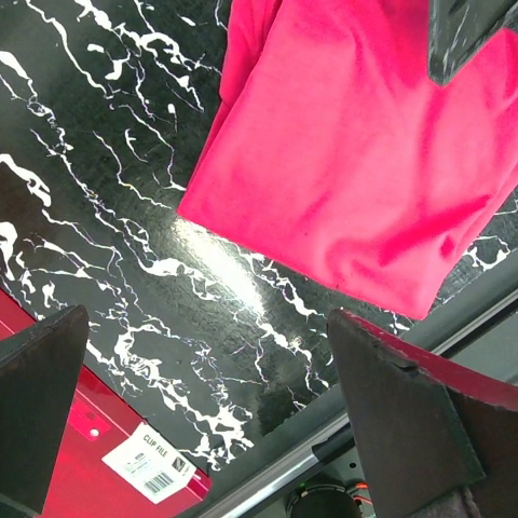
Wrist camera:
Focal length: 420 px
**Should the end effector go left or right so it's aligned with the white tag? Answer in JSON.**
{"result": "left"}

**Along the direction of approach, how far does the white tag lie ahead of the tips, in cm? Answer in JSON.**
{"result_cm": 2.4}

